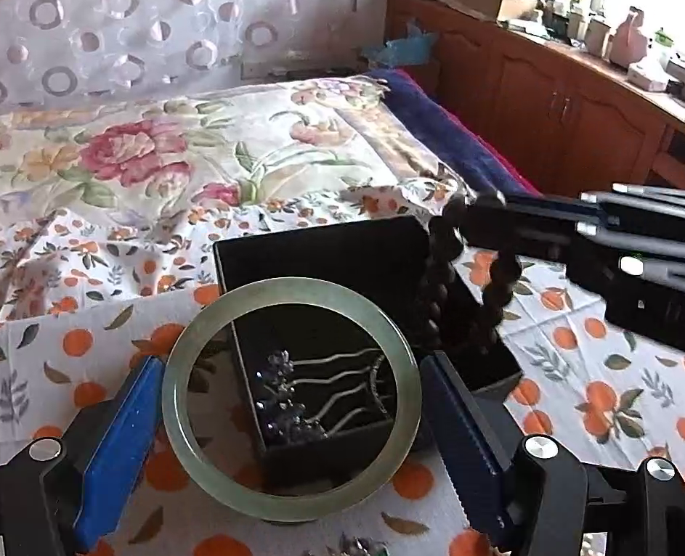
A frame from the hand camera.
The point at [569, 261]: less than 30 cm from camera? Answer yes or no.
Yes.
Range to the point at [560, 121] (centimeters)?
133.4
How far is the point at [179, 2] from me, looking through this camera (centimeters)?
153.0
